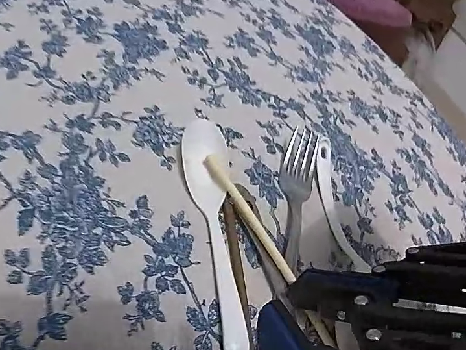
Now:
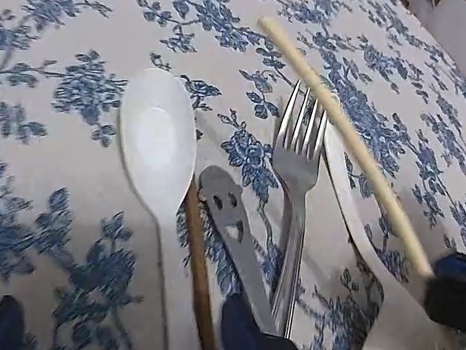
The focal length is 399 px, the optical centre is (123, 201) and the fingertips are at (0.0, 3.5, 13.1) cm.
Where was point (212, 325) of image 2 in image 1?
[244, 280]
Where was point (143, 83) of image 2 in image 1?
[194, 131]
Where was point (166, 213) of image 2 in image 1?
[211, 212]
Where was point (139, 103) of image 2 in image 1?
[192, 144]
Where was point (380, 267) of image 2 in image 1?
[352, 252]
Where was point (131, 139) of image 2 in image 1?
[188, 168]
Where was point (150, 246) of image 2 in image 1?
[202, 232]
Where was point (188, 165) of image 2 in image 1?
[225, 185]
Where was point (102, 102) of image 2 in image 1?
[165, 142]
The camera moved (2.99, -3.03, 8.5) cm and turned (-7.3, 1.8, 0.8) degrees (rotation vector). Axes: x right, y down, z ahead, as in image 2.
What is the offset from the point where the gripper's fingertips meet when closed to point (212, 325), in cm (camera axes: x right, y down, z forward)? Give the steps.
Match in image 1: (244, 280)
Lens distortion: small
With the camera's turn undone = (244, 280) rotated by (7.3, -1.8, -0.8) degrees = (229, 226)
Shift in y = 226 - 325 = -99 px
Pixels from centre = 226 - 201 = 25 px
Depth = (focal length × move down - pixels from centre × move ahead) / shift = (399 × (-3.03) - 25 × 8.5) / (-99) = (-1208.97 - 212.5) / (-99) = -1421.47 / (-99) = 14.4 cm
Right of the camera ≈ 3.4 cm
Down from the camera ≈ 4.7 cm
From the fingertips = (right, down, depth) - fingertips = (3.4, 4.7, 14.4) - (0.0, 3.5, 13.1) = (3.4, 1.2, 1.3) cm
Between the fingers? maybe
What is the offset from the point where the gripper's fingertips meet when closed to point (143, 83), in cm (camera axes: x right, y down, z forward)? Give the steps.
Match in image 1: (194, 131)
Lens distortion: small
With the camera's turn undone = (194, 131) rotated by (7.3, -1.8, -0.8) degrees = (182, 77)
Shift in x = 182 - 143 = 39 px
Pixels from centre = 182 - 123 = 59 px
Depth = (focal length × move right - pixels from centre × move ahead) / shift = (399 × 2.99 - 59 × 8.5) / 39 = (1193.01 - 501.5) / 39 = 691.51 / 39 = 17.7 cm
Right of the camera ≈ 0.9 cm
Down from the camera ≈ -5.4 cm
From the fingertips = (right, down, depth) - fingertips = (0.9, -5.4, 17.7) - (0.0, 3.5, 13.1) = (0.9, -8.9, 4.6) cm
Between the fingers? no
